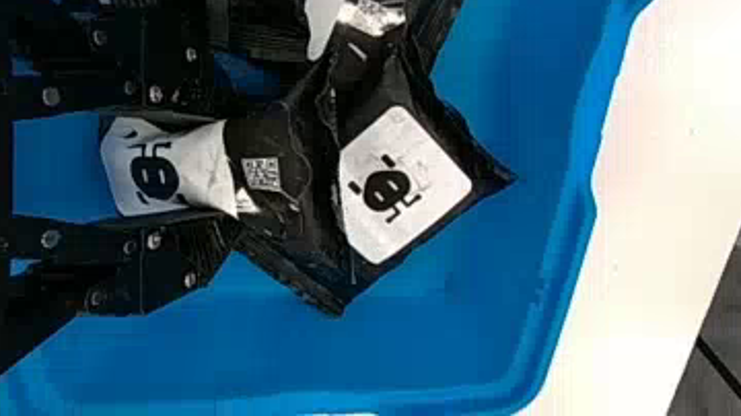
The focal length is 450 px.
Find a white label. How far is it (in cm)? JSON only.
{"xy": [406, 184], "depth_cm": 20.8}
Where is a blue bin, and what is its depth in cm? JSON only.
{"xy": [437, 349], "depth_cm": 24.0}
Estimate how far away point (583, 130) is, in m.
0.187
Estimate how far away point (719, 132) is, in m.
0.284
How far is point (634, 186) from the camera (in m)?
0.285
